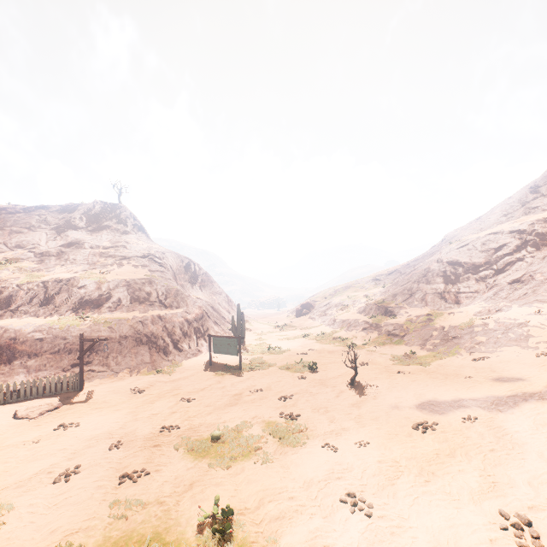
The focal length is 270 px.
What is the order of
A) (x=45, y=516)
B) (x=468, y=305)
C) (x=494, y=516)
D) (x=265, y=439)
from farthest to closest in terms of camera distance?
(x=468, y=305)
(x=265, y=439)
(x=45, y=516)
(x=494, y=516)

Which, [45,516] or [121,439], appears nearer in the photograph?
[45,516]

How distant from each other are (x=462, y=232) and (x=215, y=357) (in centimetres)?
4162

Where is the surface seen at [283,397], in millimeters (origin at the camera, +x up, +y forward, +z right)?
(-5819, 12797, 460)

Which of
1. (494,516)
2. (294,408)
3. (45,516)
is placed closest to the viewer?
(494,516)

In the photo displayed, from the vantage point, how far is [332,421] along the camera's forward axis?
1013 cm

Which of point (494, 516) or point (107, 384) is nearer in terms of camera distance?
point (494, 516)

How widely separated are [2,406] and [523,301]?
3117 cm

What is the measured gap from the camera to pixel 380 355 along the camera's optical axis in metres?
20.0

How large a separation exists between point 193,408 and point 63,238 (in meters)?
35.5

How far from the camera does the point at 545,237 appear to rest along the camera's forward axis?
75.7ft

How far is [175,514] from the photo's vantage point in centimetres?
615

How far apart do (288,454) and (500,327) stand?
53.7ft

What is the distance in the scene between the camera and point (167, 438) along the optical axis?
9.57 metres

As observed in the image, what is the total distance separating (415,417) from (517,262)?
21402mm

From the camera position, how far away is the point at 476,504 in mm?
5969

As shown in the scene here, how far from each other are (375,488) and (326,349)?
55.7 ft

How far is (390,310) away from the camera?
2997 centimetres

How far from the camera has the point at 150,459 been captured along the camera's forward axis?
8.33 meters

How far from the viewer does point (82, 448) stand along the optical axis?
9125 millimetres

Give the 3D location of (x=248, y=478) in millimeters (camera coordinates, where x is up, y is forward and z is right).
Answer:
(-5450, 7281, -671)

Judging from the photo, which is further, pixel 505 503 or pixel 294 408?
pixel 294 408

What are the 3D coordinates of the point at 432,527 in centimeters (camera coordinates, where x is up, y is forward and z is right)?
(-511, 549, 320)
